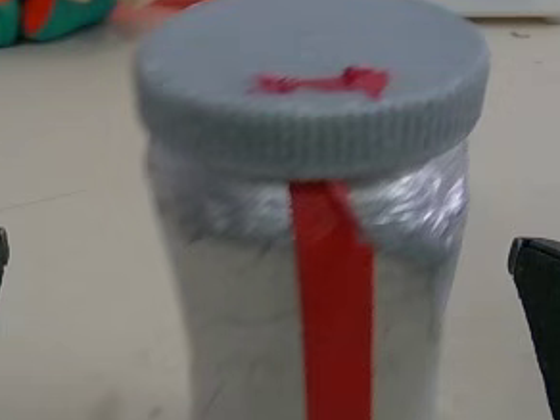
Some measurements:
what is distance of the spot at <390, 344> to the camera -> 0.100 m.
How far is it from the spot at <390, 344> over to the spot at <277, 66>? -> 0.038 m.
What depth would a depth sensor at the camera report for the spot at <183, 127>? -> 0.087 m.
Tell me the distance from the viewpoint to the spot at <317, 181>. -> 0.085 m.
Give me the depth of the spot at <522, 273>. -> 0.101 m.
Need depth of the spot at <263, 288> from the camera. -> 0.092 m.
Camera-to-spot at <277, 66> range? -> 0.092 m.
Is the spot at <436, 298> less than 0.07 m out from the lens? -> Nope.
